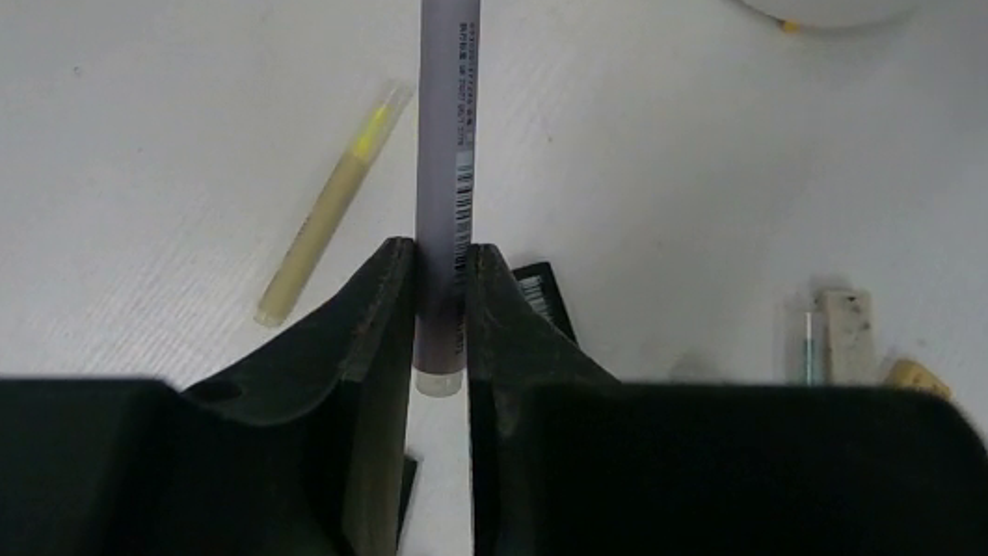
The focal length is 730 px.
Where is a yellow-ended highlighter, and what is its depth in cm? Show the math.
Location: (309, 246)
Opposite edges: (264, 325), (401, 82)
Span in pixels = sqrt((401 - 264)**2 + (325 - 82)**2) = 279 px
Physical span ~ 12.1 cm
Distance = focal length * physical span / span in pixels = 730 * 12.1 / 279 = 31.7 cm
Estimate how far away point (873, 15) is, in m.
0.315
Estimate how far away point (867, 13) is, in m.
0.312
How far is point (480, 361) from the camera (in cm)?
8.6
